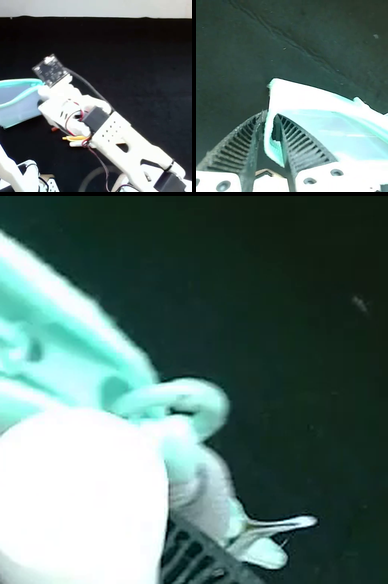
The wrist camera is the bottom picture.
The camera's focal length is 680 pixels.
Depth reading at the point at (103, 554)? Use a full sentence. The point at (103, 554) lies at roughly 86 mm from the camera.
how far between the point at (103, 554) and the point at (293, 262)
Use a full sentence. A string stretched from the point at (103, 554) to the point at (293, 262) would measure 309 mm.
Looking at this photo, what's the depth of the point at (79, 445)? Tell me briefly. The point at (79, 445) is at a depth of 95 mm.
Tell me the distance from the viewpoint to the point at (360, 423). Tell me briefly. The point at (360, 423) sits 333 mm from the camera.
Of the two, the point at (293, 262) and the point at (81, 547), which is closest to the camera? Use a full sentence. Looking at the point at (293, 262) and the point at (81, 547), the camera sits closer to the point at (81, 547).
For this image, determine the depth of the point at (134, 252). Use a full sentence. The distance from the camera to the point at (134, 252) is 378 mm.
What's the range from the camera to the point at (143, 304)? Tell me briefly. The depth of the point at (143, 304) is 362 mm.
